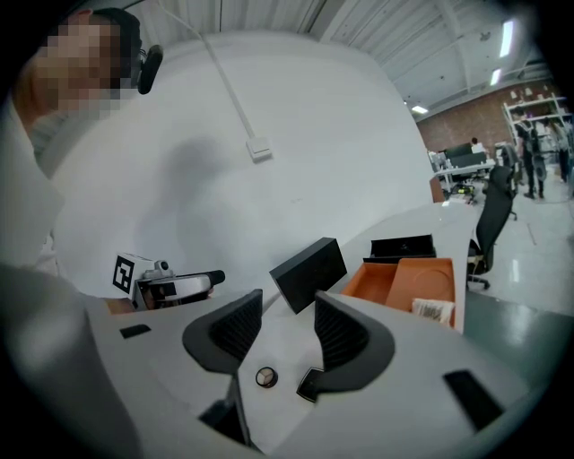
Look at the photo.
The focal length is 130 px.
Question: Check if pixel (382, 221) is closer to camera than pixel (388, 278). Reply YES or NO.
Answer: NO

Question: If you stretched a string from pixel (382, 221) straight to pixel (307, 339), how long would it be?
Answer: Looks like 75.0 cm.

Question: Work out how far pixel (323, 148) is from the camera's viewpoint.
Answer: Roughly 62.9 cm from the viewpoint.

Question: Estimate the real-world distance between pixel (395, 128) and pixel (191, 309).
Answer: It's about 156.1 cm.

Question: Work out how far pixel (323, 148) is from pixel (388, 278).
Answer: About 64.5 cm apart.

